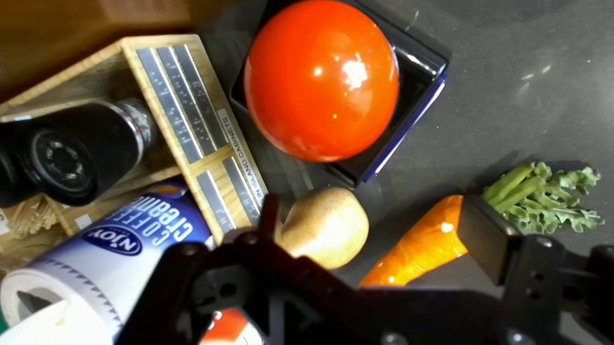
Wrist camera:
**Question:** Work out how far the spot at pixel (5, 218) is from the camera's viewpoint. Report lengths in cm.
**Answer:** 31.9 cm

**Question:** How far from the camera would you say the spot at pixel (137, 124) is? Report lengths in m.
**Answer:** 0.254 m

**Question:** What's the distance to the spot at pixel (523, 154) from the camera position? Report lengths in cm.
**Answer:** 25.2 cm

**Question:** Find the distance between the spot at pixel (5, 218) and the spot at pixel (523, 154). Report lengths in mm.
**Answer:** 437 mm

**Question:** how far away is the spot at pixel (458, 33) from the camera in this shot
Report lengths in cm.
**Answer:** 24.1 cm

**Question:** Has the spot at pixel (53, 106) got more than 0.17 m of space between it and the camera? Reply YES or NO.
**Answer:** YES

